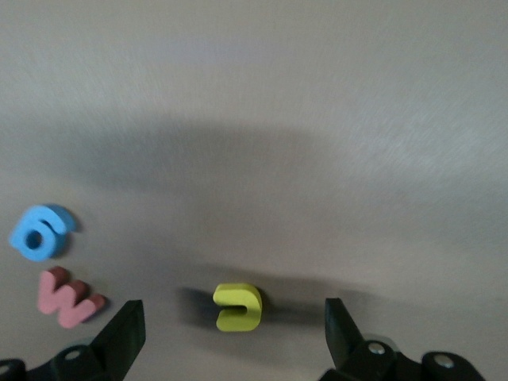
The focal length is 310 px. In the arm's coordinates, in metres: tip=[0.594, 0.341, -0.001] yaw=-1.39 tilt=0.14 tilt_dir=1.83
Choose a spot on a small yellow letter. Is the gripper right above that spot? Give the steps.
Small yellow letter: pixel (239, 306)
Going straight down, the gripper lands at: (235, 303)
Offset right in the picture ≈ 0.003 m
Offset up in the picture ≈ -0.003 m
Picture right, in the arm's axes = (cos(yaw), sin(yaw)) = (cos(-1.39), sin(-1.39)) = (0.180, -0.984)
Picture up, in the arm's axes = (-sin(yaw), cos(yaw)) = (0.984, 0.180)
Move = offset right × picture right + offset up × picture up = 0.003 × (0.180, -0.984) + (-0.003) × (0.984, 0.180) = (-0.002, -0.003) m
Target = tip + move = (0.594, 0.341) + (-0.002, -0.003) = (0.592, 0.338) m
Length of the move = √((-0.002)² + (-0.003)²) = 0.004 m
Lined up (within 0.02 m)? 0.004 < 0.02, so yes
